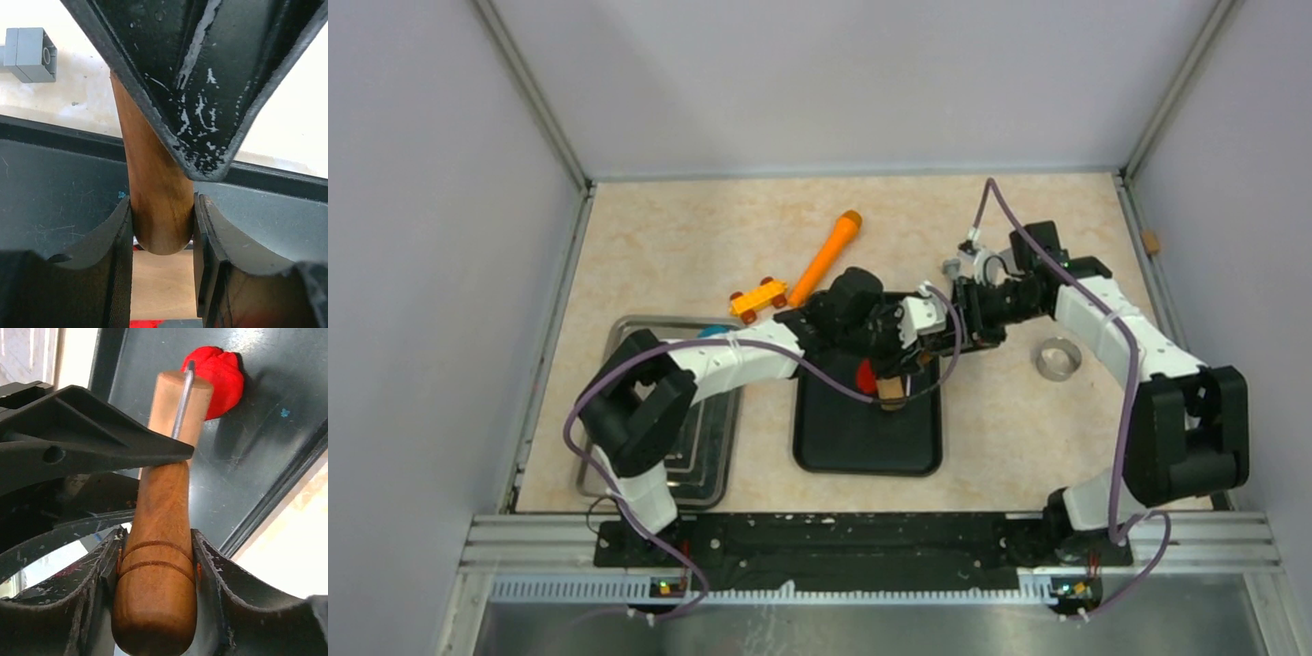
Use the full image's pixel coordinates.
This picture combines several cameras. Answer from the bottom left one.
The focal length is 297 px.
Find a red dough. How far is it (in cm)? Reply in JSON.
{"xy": [213, 370], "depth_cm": 22.7}
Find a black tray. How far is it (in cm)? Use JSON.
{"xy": [284, 417], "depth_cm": 21.6}
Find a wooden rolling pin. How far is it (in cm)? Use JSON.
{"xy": [157, 513], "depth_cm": 13.3}
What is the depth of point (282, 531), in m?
0.246
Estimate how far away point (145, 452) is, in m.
0.154
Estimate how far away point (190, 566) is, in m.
0.115
